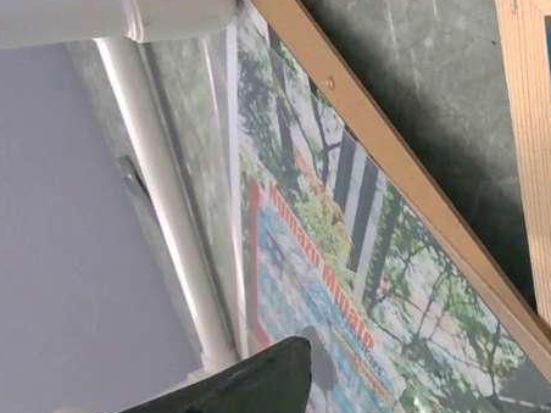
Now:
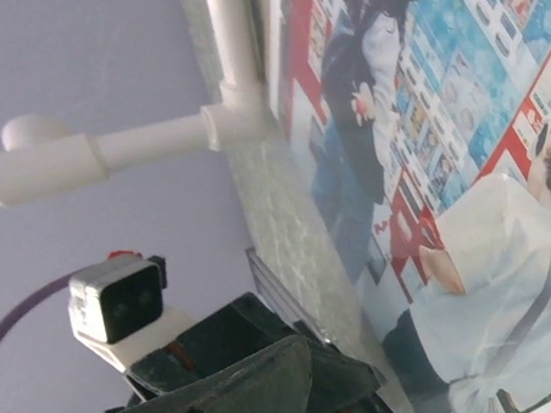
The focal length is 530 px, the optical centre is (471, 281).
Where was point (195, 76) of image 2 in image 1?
[170, 310]
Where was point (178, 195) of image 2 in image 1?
hidden
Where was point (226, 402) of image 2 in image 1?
on the gripper
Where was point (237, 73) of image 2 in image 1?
[214, 352]
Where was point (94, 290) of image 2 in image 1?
out of view
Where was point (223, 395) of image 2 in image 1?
on the gripper
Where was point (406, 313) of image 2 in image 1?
out of view
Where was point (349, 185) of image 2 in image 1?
out of view
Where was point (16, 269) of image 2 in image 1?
out of view
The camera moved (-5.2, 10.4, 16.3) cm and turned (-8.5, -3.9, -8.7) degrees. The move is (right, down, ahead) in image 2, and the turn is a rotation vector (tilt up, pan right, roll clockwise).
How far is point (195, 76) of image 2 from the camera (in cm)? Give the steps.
In image 1: (170, 310)
Lens distortion: small
With the camera's turn undone = (170, 310) rotated by (8.5, 3.9, 8.7) degrees = (218, 190)
Parallax in y = 190 − 76 = 114 px
Pixels from centre = 190 − 281 = -91 px
Depth = (focal length × move down − pixels from centre × move ahead) / parallax = (530 × 10.4 − (-91) × 16.3) / 114 = (5512 − (-1483.3)) / 114 = 6995.3 / 114 = 61.4 cm
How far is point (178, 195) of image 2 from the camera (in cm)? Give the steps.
In image 1: hidden, so can't triangulate
Depth ≈ 64.3 cm
